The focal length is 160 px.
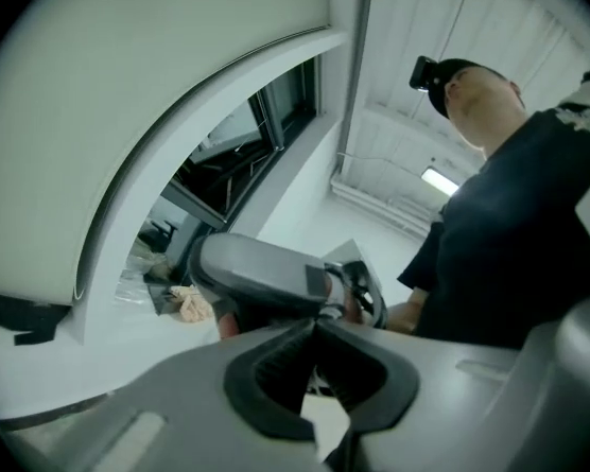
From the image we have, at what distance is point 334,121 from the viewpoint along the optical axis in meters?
1.354

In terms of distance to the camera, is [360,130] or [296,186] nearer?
[296,186]

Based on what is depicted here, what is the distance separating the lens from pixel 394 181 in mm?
2037

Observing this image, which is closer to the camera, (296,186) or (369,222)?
(296,186)

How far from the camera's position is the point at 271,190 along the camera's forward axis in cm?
120.8

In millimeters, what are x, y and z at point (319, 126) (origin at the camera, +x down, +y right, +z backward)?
(-1048, 222, -1348)

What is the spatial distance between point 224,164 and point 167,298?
108.7 centimetres

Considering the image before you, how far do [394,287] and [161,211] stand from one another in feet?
11.176

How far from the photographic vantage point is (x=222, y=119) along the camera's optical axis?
0.457 meters

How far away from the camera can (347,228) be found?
2554mm

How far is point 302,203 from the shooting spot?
1.734m

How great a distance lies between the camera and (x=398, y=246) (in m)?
2.357

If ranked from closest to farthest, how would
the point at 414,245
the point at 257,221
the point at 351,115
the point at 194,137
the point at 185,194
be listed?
1. the point at 194,137
2. the point at 185,194
3. the point at 257,221
4. the point at 351,115
5. the point at 414,245

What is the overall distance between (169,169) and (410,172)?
2.382 m

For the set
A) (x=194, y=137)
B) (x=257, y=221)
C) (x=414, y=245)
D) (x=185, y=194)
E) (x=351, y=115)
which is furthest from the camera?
(x=414, y=245)

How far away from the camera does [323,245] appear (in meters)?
2.528

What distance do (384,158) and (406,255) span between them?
5.269ft

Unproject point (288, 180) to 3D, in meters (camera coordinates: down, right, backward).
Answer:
(-0.432, -0.057, -1.214)

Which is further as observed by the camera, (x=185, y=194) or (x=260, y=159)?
(x=260, y=159)

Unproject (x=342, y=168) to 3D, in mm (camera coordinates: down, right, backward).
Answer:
(-1082, 732, -2348)

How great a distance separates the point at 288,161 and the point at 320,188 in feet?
3.166

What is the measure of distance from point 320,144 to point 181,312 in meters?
1.643

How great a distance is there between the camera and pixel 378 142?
1643mm
